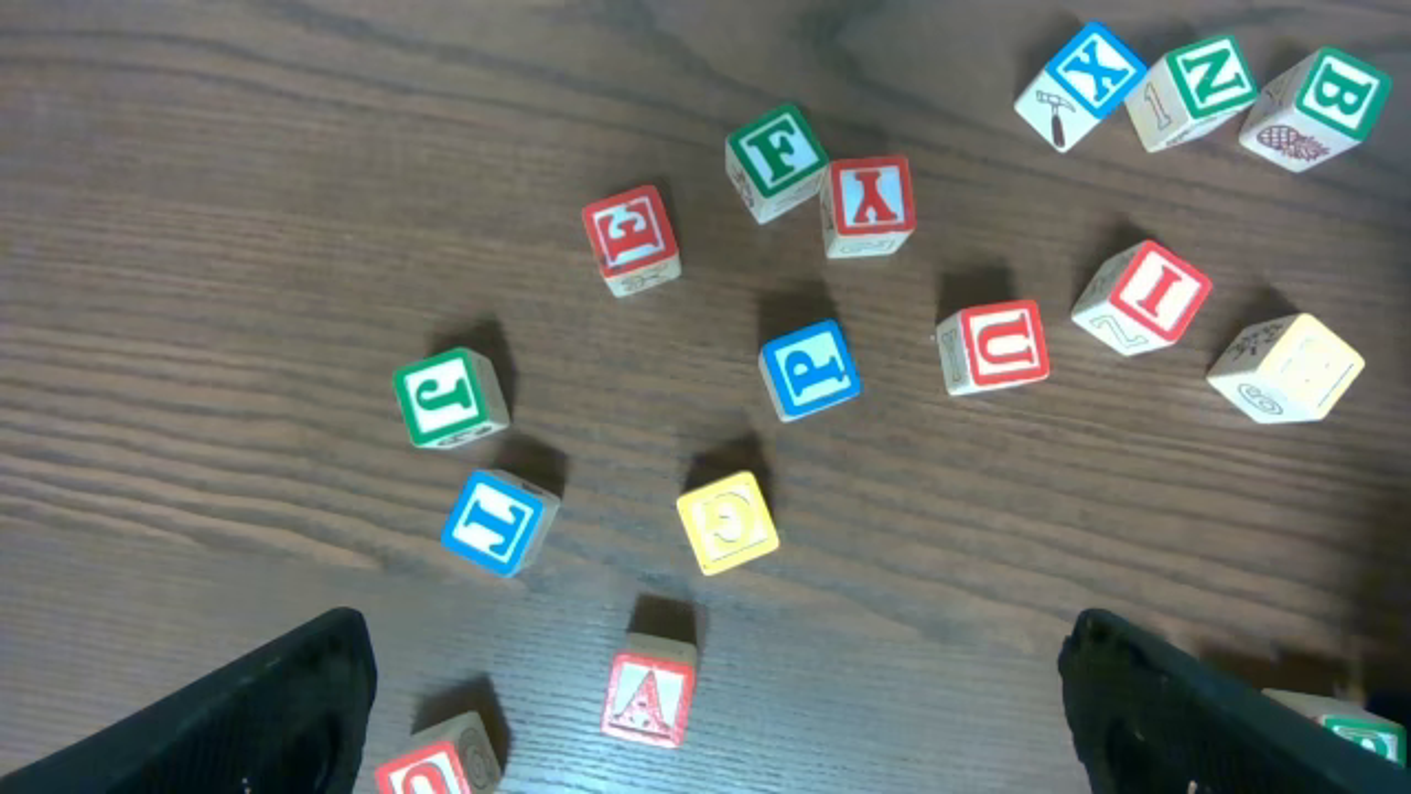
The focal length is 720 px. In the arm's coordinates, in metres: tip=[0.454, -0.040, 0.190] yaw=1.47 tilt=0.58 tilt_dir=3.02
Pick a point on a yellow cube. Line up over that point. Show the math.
Yellow cube: pixel (722, 508)
Spot straight below the gripper: (700, 545)
Gap right in the image ≈ 0.008 m
Gap up in the image ≈ 0.014 m
Image right, in the arm's axes = (cos(yaw), sin(yaw)) = (cos(1.47), sin(1.47)) = (0.101, 0.995)
Image up, in the arm's axes = (-sin(yaw), cos(yaw)) = (-0.995, 0.101)
Move = gap right × image right + gap up × image up = 0.008 × (0.101, 0.995) + 0.014 × (-0.995, 0.101) = (-0.013, 0.009) m
Target = tip + move = (0.454, -0.040) + (-0.013, 0.009) = (0.441, -0.031) m
Length of the move = √((-0.013)² + 0.009²) = 0.016 m
Already lined up (within 0.02 m)? 0.016 < 0.02, so yes
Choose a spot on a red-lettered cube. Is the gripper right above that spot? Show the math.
Red-lettered cube: pixel (625, 219)
Spot straight below the gripper: (700, 545)
Gap right in the image ≈ -0.030 m
Gap up in the image ≈ 0.122 m
Image right, in the arm's axes = (cos(yaw), sin(yaw)) = (cos(1.47), sin(1.47)) = (0.101, 0.995)
Image up, in the arm's axes = (-sin(yaw), cos(yaw)) = (-0.995, 0.101)
Move = gap right × image right + gap up × image up = -0.030 × (0.101, 0.995) + 0.122 × (-0.995, 0.101) = (-0.124, -0.018) m
Target = tip + move = (0.454, -0.040) + (-0.124, -0.018) = (0.330, -0.058) m
Length of the move = √((-0.124)² + (-0.018)²) = 0.125 m
Lined up (within 0.02 m)? 0.125 ≥ 0.02, so no
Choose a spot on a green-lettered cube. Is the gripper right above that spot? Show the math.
Green-lettered cube: pixel (448, 384)
Spot straight below the gripper: (700, 545)
Gap right in the image ≈ -0.094 m
Gap up in the image ≈ 0.058 m
Image right, in the arm's axes = (cos(yaw), sin(yaw)) = (cos(1.47), sin(1.47)) = (0.101, 0.995)
Image up, in the arm's axes = (-sin(yaw), cos(yaw)) = (-0.995, 0.101)
Move = gap right × image right + gap up × image up = -0.094 × (0.101, 0.995) + 0.058 × (-0.995, 0.101) = (-0.067, -0.088) m
Target = tip + move = (0.454, -0.040) + (-0.067, -0.088) = (0.387, -0.128) m
Length of the move = √((-0.067)² + (-0.088)²) = 0.111 m
Lined up (within 0.02 m)? 0.111 ≥ 0.02, so no
